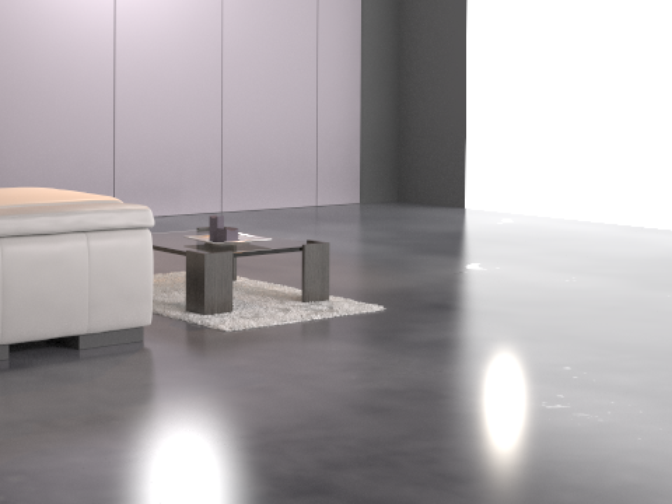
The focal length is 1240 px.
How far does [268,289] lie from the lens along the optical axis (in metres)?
6.16

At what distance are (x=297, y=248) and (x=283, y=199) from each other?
4.87 meters

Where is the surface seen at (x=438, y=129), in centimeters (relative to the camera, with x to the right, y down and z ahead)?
(91, -109, 1096)

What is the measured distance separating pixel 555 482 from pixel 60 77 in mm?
6714

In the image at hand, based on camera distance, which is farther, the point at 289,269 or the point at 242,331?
the point at 289,269

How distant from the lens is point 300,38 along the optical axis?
10.5 m

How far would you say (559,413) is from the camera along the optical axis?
390 cm

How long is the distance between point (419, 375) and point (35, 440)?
1416mm

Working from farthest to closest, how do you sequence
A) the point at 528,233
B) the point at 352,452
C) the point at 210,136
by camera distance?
the point at 210,136 → the point at 528,233 → the point at 352,452

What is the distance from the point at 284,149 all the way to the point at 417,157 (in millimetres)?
1352

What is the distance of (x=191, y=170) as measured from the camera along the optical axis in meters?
9.95

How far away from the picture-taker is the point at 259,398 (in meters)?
4.04

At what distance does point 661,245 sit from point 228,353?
4.34 meters

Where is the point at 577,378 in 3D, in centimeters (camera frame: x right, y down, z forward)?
(83, 43, 437)

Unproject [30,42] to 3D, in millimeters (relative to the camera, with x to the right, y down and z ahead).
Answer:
(-2242, -1528, 8933)

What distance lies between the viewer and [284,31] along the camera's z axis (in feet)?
34.1

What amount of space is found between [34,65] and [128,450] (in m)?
6.07

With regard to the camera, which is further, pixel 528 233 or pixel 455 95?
pixel 455 95

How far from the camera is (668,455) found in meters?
3.47

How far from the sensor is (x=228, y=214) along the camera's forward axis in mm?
10005

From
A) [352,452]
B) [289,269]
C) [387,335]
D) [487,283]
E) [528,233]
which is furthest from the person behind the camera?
[528,233]

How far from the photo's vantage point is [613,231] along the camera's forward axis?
9.02m

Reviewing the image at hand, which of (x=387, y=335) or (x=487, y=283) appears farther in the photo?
(x=487, y=283)
